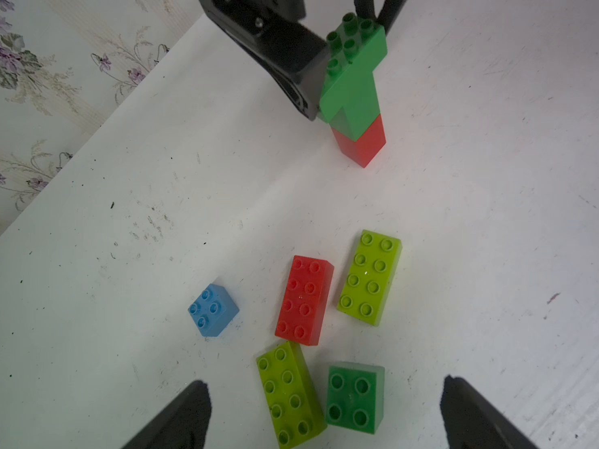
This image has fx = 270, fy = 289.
Input: From the camera's view, which way should the dark green square located at [354, 396] not be slid if it is meant to get closer to the blue square located at [212, 309] sideways: right or left?
Output: right
Input: As the camera sees it, on which side, left or right, is the dark green square located at [354, 396] free to be touched without a sideways swipe also catching the blue square located at [212, 309]?
Output: right
